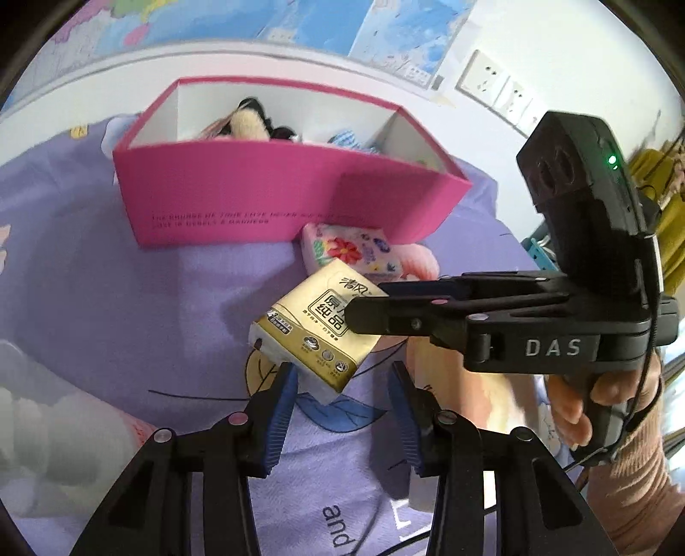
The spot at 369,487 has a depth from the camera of 13.1 cm.
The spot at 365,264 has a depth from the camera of 20.0 cm.
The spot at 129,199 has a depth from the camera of 12.6 cm.
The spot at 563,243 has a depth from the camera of 10.2 cm.
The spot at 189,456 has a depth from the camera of 6.0 cm.
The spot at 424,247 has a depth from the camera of 28.1 cm.
